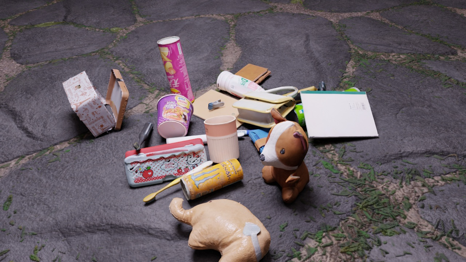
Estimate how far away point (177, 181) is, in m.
0.80
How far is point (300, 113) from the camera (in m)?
0.98
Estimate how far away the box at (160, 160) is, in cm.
85.0
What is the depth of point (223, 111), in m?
1.07
